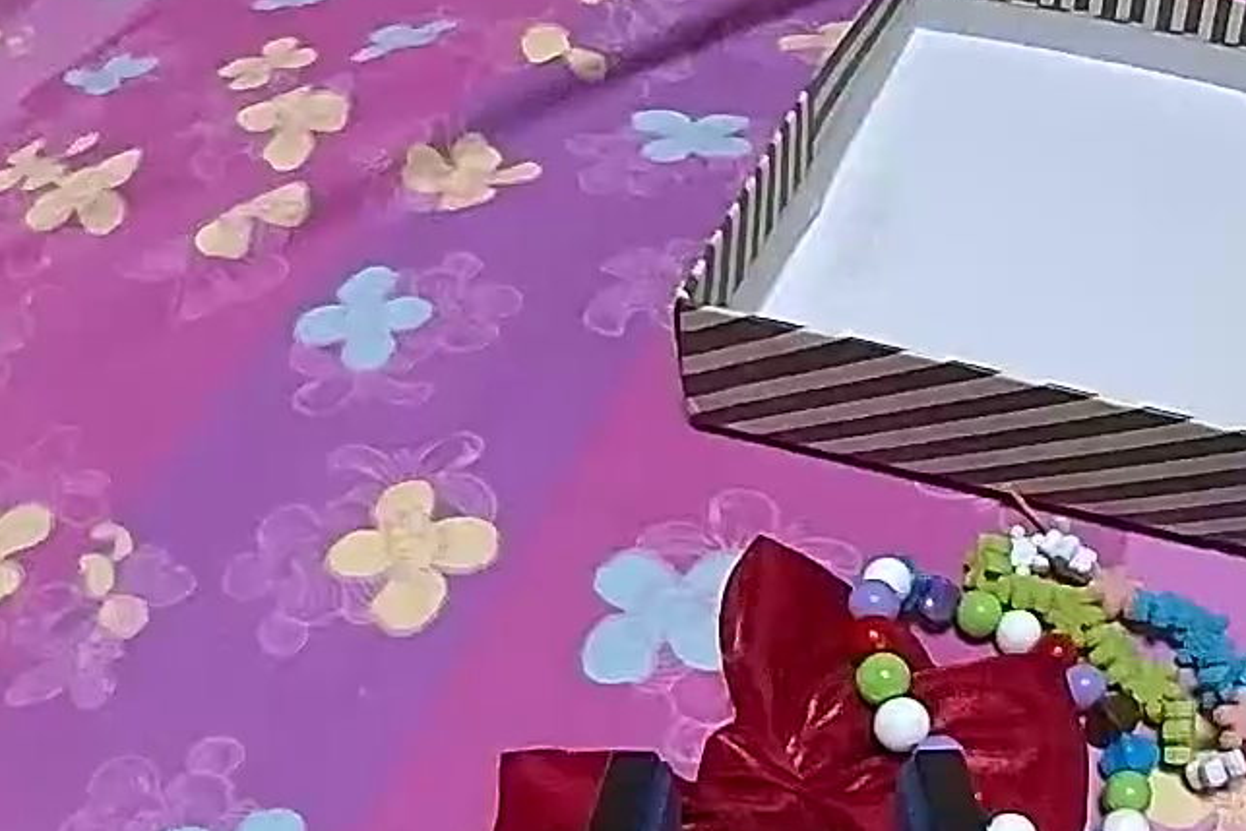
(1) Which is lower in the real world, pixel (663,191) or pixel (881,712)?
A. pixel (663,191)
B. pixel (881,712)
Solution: A
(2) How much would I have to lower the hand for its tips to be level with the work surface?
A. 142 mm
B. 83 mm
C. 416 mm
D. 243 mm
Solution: B
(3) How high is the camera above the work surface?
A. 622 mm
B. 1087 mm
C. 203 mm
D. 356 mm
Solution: C
